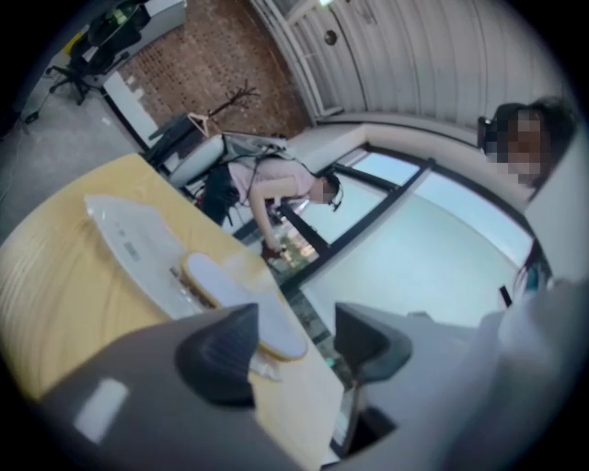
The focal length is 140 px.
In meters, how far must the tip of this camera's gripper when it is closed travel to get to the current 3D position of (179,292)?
0.16

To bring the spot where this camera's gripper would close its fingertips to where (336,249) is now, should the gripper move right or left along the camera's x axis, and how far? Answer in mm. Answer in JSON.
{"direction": "right", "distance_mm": 266}

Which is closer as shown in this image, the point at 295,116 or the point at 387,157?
the point at 387,157

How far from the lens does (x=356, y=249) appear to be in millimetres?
1001

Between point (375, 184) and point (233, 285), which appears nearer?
point (233, 285)

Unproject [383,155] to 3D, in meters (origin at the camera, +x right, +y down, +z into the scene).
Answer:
(1.179, -1.102, 1.544)

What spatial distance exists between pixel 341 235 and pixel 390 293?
0.51 metres

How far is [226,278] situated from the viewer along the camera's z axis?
239mm

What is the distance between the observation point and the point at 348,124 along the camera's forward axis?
1.72 m

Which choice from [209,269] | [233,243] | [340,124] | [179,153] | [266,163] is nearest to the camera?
[209,269]

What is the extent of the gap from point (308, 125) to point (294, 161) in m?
2.23

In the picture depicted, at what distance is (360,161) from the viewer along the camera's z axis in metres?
1.73

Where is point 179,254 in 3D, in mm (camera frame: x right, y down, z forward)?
(-198, 31, 192)

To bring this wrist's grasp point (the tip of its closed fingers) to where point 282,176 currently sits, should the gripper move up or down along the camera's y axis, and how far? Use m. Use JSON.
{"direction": "up", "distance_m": 0.378}

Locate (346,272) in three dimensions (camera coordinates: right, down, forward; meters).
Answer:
(0.359, 0.265, 0.945)

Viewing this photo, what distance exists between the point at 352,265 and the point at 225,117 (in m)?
2.55

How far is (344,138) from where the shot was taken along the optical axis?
1.50m

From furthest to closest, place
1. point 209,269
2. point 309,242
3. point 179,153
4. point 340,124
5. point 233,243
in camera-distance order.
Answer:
point 340,124 → point 179,153 → point 309,242 → point 233,243 → point 209,269

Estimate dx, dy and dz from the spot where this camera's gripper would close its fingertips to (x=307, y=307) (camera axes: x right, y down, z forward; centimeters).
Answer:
(7.6, 47.6, 83.9)

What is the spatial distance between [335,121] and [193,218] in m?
2.70

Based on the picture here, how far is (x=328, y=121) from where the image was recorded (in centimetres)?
206.1

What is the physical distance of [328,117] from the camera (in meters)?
1.96

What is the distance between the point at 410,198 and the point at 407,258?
0.61 m

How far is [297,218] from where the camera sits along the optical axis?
131.8 cm

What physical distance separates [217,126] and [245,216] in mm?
1559

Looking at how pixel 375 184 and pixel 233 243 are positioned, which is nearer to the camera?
pixel 233 243

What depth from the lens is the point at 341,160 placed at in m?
1.63
